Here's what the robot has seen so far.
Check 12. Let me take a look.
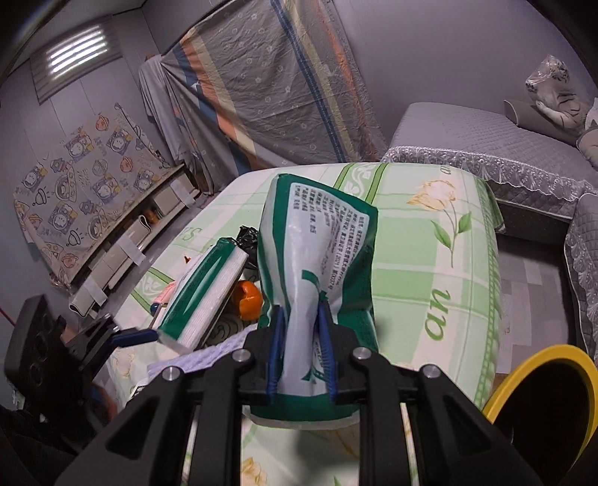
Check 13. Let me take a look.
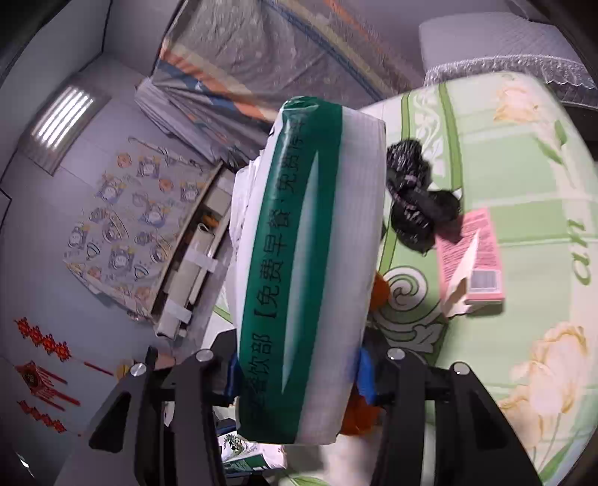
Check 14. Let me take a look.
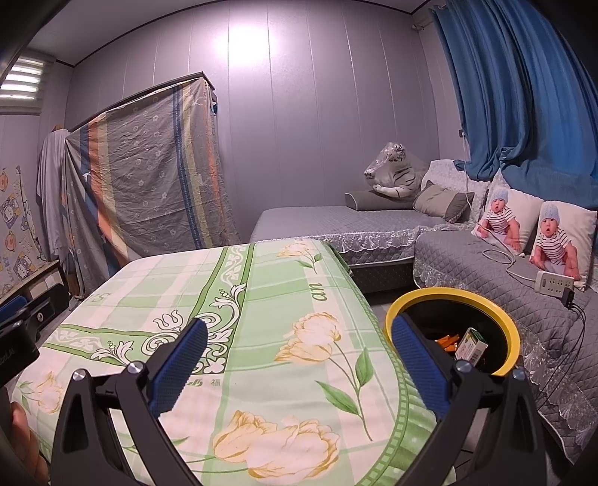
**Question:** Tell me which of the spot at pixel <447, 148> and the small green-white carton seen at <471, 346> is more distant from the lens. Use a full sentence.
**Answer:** Of the spot at pixel <447, 148> and the small green-white carton seen at <471, 346>, the one farther from the camera is the spot at pixel <447, 148>.

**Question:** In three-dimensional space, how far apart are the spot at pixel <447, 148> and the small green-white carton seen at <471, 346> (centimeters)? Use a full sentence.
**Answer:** From the spot at pixel <447, 148> to the small green-white carton seen at <471, 346> it is 243.0 centimetres.

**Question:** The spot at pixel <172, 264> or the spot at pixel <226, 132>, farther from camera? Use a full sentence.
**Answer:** Comparing the spot at pixel <172, 264> with the spot at pixel <226, 132>, the object at greater depth is the spot at pixel <226, 132>.

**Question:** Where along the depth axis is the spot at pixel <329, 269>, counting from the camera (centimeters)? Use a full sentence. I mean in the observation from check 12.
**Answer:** The distance between the lens and the spot at pixel <329, 269> is 12.3 centimetres.

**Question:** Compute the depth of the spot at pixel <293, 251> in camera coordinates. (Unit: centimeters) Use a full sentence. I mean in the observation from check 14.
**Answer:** The spot at pixel <293, 251> is at a depth of 61.3 centimetres.

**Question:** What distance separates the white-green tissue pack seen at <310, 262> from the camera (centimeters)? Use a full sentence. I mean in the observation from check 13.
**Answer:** The white-green tissue pack seen at <310, 262> appears at a camera distance of 8.1 centimetres.

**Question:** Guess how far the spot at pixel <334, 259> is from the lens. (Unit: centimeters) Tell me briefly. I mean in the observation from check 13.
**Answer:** The spot at pixel <334, 259> sits 8.2 centimetres from the camera.

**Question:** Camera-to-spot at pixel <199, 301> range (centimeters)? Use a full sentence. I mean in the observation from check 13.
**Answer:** Relative to the camera, the spot at pixel <199, 301> sits at a depth of 216.5 centimetres.

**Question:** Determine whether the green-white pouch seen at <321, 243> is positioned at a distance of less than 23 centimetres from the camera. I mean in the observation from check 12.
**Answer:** Yes.

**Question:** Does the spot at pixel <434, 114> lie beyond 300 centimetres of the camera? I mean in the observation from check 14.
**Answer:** No.

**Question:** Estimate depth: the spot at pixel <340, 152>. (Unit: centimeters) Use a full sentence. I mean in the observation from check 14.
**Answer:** From the lens, the spot at pixel <340, 152> is about 197.4 centimetres away.

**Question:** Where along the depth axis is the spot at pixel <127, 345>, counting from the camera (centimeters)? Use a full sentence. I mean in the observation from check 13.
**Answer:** From where the picture was taken, the spot at pixel <127, 345> is about 181.5 centimetres away.

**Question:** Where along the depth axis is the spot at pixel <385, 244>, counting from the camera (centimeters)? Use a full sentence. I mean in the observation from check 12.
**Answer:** The photo places the spot at pixel <385, 244> at a depth of 32.3 centimetres.

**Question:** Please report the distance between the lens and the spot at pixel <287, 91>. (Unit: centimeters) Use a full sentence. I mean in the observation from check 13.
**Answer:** The distance between the lens and the spot at pixel <287, 91> is 125.9 centimetres.

